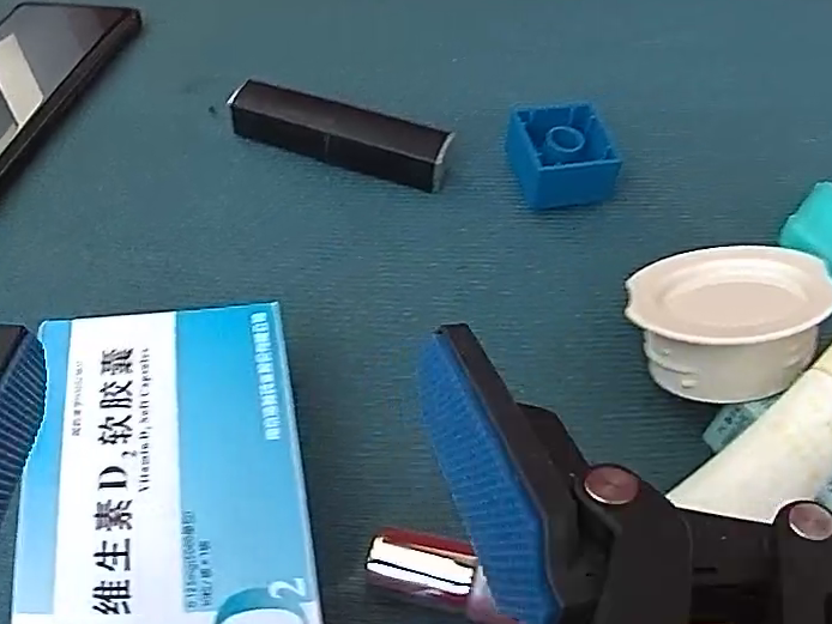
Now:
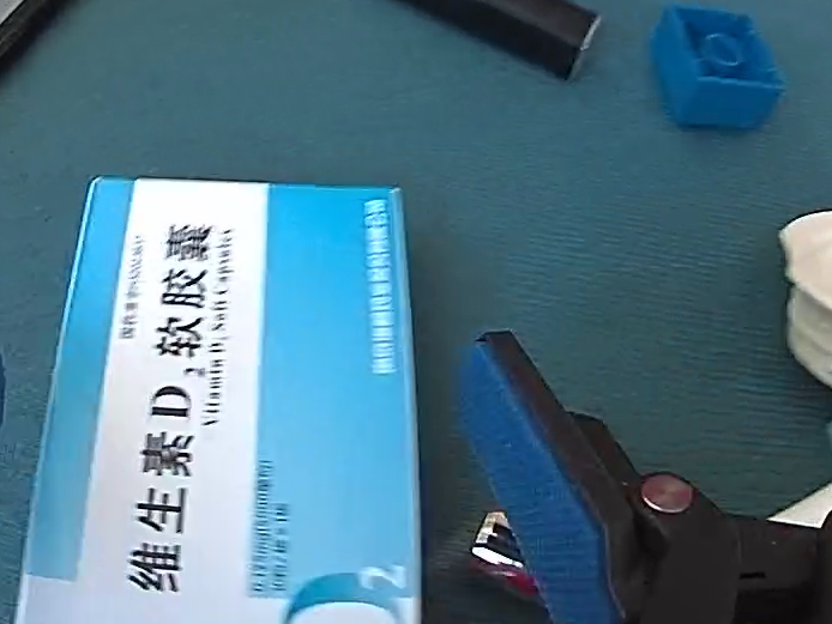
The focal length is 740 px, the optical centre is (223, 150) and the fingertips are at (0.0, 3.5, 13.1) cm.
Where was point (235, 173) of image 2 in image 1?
[152, 306]
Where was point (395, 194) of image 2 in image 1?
[274, 306]
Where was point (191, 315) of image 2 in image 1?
[122, 414]
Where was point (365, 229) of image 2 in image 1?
[252, 335]
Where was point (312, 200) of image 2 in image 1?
[210, 319]
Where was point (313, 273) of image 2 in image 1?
[214, 373]
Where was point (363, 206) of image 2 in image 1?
[250, 318]
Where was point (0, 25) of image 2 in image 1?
out of view
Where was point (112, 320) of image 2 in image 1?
[63, 423]
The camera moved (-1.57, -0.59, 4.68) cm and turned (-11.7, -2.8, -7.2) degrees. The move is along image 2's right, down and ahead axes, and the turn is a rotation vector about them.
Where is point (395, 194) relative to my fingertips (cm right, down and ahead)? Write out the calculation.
Same point in image 1: (274, 306)
Lens distortion: small
Corrected for the turn = (274, 306) rotated by (11.7, 2.8, 7.2) degrees = (299, 161)
Disparity in x = 299 - 395 = -96 px
Pixels from centre = 299 - 223 = 76 px
Depth = (focal length * move right - pixels from centre * move ahead) / disparity = (740 * (-1.57) - 76 * 4.68) / (-96) = (-1161.8 - 355.68) / (-96) = -1517.48 / (-96) = 15.8 cm
Right of the camera = (x - centre x) * depth / focal length = (395 - 223) * 15.8 / 740 = 3.7 cm
Down from the camera = (y - centre y) * depth / focal length = (194 - 150) * 15.8 / 740 = 0.9 cm
Offset = (right, down, depth) - fingertips = (3.7, 0.9, 15.8) - (0.0, 3.5, 13.1) = (3.7, -2.6, 2.7) cm
If I closed now, would that point be between the fingertips? no
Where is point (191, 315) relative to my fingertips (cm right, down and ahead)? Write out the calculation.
Same point in image 1: (122, 414)
Lens distortion: too large to triangulate
Estimated depth ≈ 13.8 cm
Right of the camera = (x - centre x) * depth / focal length = (191 - 223) * 13.8 / 740 = -0.6 cm
Down from the camera = (y - centre y) * depth / focal length = (315 - 150) * 13.8 / 740 = 3.1 cm
Offset = (right, down, depth) - fingertips = (-0.6, 3.1, 13.8) - (0.0, 3.5, 13.1) = (-0.6, -0.4, 0.7) cm
If I closed now, would that point be between the fingertips? maybe
